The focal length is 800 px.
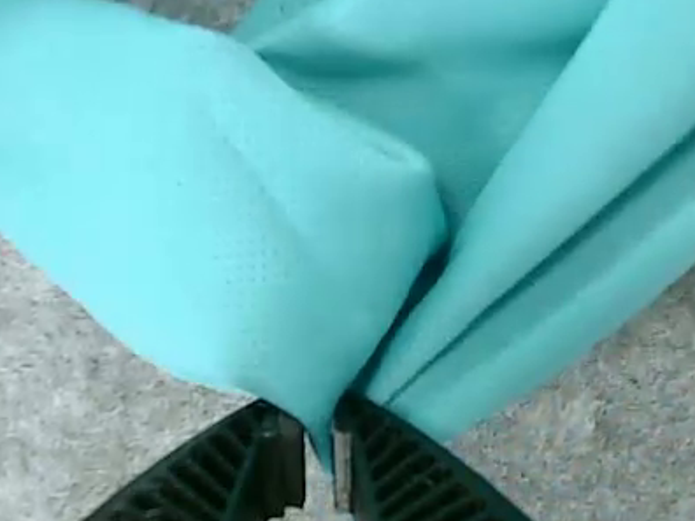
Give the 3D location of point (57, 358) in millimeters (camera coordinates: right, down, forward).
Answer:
(-59, 20, 160)

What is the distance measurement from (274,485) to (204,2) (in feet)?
0.271

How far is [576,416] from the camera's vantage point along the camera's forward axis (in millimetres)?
165

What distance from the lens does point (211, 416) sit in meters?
0.164

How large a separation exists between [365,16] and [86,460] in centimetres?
10.6

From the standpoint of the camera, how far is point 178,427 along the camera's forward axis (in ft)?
0.540

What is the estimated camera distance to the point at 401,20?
0.435 ft

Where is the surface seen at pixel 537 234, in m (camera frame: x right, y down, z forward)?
(0.031, -0.004, 0.131)

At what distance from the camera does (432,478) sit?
106 mm

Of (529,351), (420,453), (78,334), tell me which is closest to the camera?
(420,453)

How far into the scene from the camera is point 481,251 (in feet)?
0.440

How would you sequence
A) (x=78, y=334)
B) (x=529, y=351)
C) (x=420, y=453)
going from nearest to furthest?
1. (x=420, y=453)
2. (x=529, y=351)
3. (x=78, y=334)

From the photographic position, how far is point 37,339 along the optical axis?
0.159 m

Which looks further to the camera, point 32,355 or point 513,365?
point 32,355

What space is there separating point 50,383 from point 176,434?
0.090 feet

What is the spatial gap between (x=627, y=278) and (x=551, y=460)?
5.2cm

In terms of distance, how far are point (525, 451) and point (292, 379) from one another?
6.6 centimetres

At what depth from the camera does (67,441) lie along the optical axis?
16.6 cm

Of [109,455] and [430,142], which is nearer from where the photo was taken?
[430,142]

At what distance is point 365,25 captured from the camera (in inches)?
5.22

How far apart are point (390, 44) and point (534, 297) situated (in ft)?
0.160

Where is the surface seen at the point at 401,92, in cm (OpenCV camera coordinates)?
(0.9, -2.9, 13.9)
